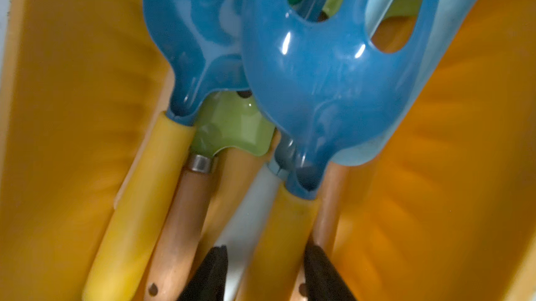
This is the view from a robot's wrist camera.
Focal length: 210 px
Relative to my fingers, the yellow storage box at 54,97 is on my left.
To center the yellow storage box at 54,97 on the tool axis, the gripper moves 3.2 inches left and 2.5 inches up.
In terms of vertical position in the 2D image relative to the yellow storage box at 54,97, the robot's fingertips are further down.
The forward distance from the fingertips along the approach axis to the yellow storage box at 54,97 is 0.7 inches.
